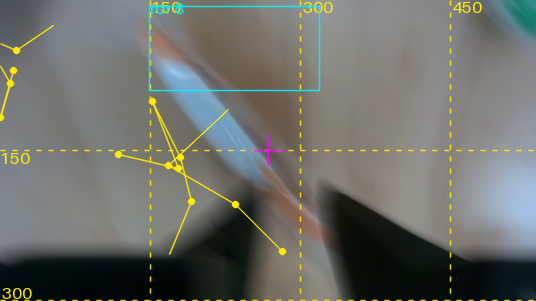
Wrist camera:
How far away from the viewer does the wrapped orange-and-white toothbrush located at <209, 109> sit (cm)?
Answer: 10.1 centimetres
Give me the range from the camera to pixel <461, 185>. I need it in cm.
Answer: 14.7 centimetres
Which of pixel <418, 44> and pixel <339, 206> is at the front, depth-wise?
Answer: Pixel <339, 206>
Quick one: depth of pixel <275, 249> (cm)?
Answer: 13.8 centimetres
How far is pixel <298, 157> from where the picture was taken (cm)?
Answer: 12.1 centimetres
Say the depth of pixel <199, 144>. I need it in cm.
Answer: 10.9 centimetres
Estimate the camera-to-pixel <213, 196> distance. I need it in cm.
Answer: 12.0 centimetres
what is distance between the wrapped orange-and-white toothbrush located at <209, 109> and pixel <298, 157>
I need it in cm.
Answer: 4.4 centimetres
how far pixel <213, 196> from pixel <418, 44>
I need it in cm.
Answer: 10.7 centimetres
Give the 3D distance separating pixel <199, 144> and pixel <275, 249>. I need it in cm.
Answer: 6.8 centimetres
